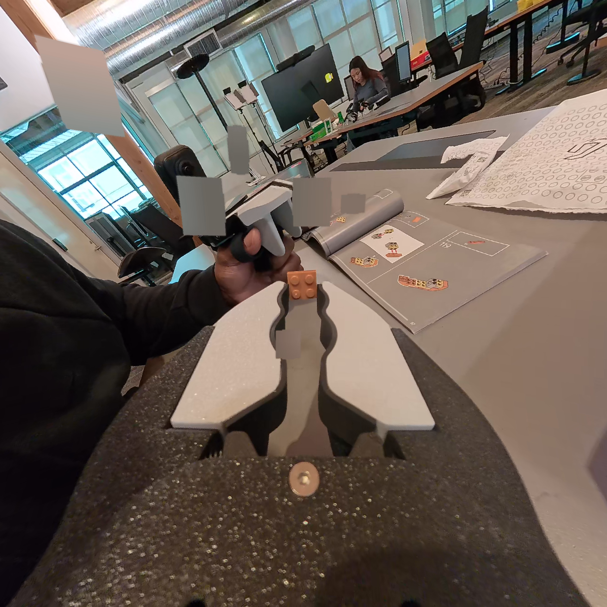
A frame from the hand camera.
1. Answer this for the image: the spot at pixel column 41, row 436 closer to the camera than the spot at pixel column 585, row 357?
no
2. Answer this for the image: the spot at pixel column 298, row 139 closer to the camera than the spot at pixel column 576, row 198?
no
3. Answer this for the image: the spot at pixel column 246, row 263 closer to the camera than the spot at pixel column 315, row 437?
no
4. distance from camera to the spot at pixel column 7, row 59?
276.9 centimetres
